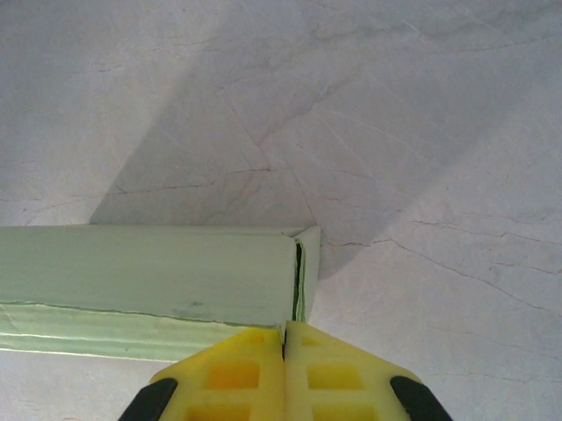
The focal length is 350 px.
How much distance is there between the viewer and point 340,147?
202 mm

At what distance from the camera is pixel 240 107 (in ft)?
0.688

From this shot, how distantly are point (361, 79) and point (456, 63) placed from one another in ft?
0.170

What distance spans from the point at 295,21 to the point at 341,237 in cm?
13.0

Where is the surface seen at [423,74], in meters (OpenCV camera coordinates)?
(0.083, -0.078, 0.193)

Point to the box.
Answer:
(149, 273)

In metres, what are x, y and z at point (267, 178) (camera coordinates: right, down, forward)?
(-0.006, -0.020, 0.209)

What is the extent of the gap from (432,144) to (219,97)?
12.9 centimetres

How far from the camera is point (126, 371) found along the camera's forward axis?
229mm

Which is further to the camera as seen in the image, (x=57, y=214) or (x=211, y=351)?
(x=57, y=214)

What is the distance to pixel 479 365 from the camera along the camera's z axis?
195 mm

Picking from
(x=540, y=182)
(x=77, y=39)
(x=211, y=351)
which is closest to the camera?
(x=211, y=351)

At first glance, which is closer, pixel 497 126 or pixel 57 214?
pixel 497 126

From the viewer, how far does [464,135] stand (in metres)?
0.191

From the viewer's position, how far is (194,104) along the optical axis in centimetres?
21.4

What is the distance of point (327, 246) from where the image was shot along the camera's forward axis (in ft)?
0.674

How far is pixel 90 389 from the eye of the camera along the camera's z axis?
0.234 m

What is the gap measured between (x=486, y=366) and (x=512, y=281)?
5.1 cm
